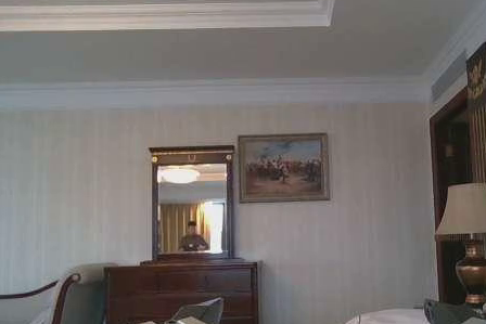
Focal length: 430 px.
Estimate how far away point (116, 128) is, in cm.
375.9
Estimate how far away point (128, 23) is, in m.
2.796
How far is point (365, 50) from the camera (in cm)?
329.4
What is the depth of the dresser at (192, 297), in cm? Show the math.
True size: about 112.2 cm
Endpoints: (107, 297), (257, 297)
Size in the image = 257 - 107 = 150 px
Distance = focal length * true size / size in the image = 430 * 112.2 / 150 = 321.6 cm
